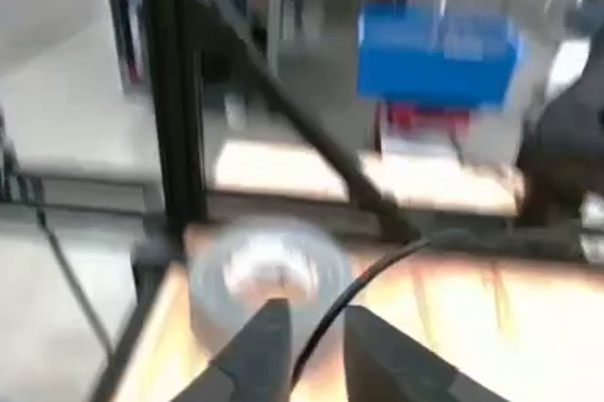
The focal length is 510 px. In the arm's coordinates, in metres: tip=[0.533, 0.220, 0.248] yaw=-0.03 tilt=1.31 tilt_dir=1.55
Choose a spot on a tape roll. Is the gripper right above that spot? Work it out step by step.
Tape roll: at (261, 285)
Where the gripper would land: below the picture
Gap right in the picture ≈ -0.023 m
Gap up in the picture ≈ 0.260 m
Picture right, in the arm's axes = (cos(yaw), sin(yaw)) = (cos(-0.03), sin(-0.03)) = (1.000, -0.030)
Picture up, in the arm's axes = (-sin(yaw), cos(yaw)) = (0.030, 1.000)
Move = gap right * picture right + gap up * picture up = -0.023 * (1.000, -0.030) + 0.260 * (0.030, 1.000) = (-0.015, 0.261) m
Goal = tip + move = (0.533, 0.220) + (-0.015, 0.261) = (0.518, 0.481) m
Length of the move = sqrt((-0.015)^2 + 0.261^2) = 0.261 m
Lined up (within 0.02 m)? 0.261 >= 0.02, so no
